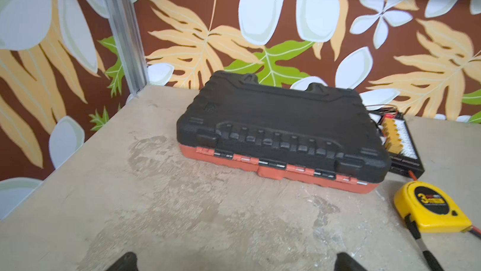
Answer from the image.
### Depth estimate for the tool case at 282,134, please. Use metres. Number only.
0.246

